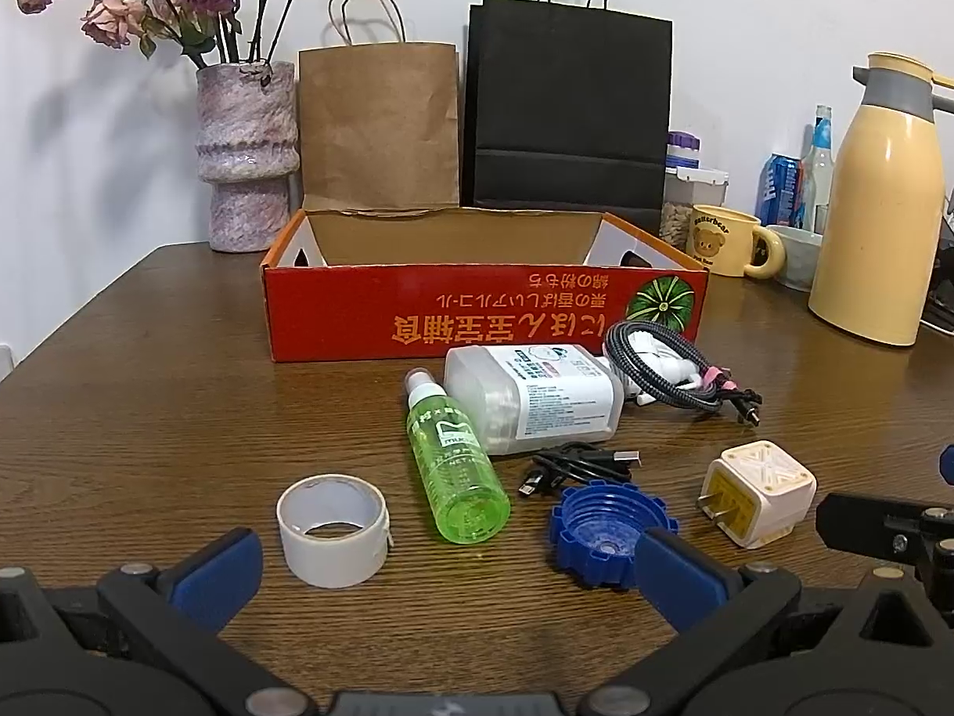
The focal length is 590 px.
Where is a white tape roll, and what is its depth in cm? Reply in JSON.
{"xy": [320, 500], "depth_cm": 24.4}
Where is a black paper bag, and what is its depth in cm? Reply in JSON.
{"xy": [568, 90], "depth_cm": 63.9}
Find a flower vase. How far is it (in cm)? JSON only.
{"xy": [246, 104], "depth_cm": 59.3}
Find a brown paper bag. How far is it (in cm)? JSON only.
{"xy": [376, 104], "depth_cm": 66.9}
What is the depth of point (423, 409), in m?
0.290
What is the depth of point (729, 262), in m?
0.670
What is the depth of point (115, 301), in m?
0.527
